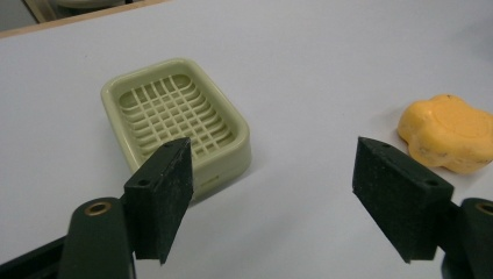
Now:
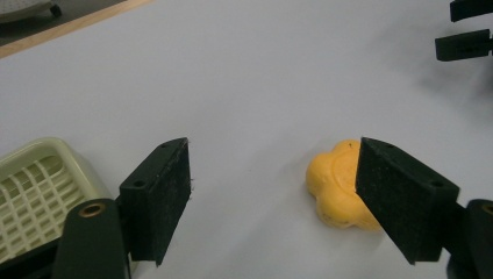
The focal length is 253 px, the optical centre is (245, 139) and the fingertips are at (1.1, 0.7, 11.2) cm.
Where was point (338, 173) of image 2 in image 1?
[439, 114]
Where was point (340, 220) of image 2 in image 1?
[439, 151]
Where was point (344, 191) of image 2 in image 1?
[445, 127]
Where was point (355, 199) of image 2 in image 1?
[455, 134]
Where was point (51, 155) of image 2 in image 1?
[181, 74]
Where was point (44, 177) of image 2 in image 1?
[175, 89]
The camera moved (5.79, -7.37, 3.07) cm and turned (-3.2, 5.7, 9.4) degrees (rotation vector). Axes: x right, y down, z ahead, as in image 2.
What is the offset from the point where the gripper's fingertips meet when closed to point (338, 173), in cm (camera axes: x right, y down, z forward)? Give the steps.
In image 1: (439, 114)
Lens distortion: small
Without the rotation = (439, 114) rotated by (3.2, -5.7, -9.4) degrees = (396, 74)
Shift in y = 74 - 173 = -99 px
Pixels from centre = 74 - 139 = -65 px
Depth = (focal length * move down - pixels from centre * move ahead) / shift = (253 * (-7.37) - (-65) * 3.07) / (-99) = (-1864.61 - (-199.55)) / (-99) = -1665.06 / (-99) = 16.8 cm
Right of the camera = (x - centre x) * depth / focal length = (338 - 245) * 16.8 / 253 = 6.2 cm
Down from the camera = (y - centre y) * depth / focal length = (173 - 139) * 16.8 / 253 = 2.3 cm
Offset = (right, down, depth) - fingertips = (6.2, 2.3, 16.8) - (1.1, 0.7, 11.2) = (5.1, 1.6, 5.6) cm
Would the fingertips close on that exact spot? no
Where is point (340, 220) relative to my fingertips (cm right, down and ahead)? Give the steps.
In image 1: (439, 151)
Lens distortion: small
Without the rotation = (439, 151) rotated by (3.2, -5.7, -9.4) degrees = (401, 109)
Shift in y = 109 - 220 = -111 px
Pixels from centre = 109 - 139 = -30 px
Depth = (focal length * move down - pixels from centre * move ahead) / shift = (253 * (-7.37) - (-30) * 3.07) / (-111) = (-1864.61 - (-92.1)) / (-111) = -1772.51 / (-111) = 16.0 cm
Right of the camera = (x - centre x) * depth / focal length = (340 - 245) * 16.0 / 253 = 6.0 cm
Down from the camera = (y - centre y) * depth / focal length = (220 - 139) * 16.0 / 253 = 5.1 cm
Offset = (right, down, depth) - fingertips = (6.0, 5.1, 16.0) - (1.1, 0.7, 11.2) = (4.9, 4.4, 4.8) cm
Would the fingertips close on that exact spot? no
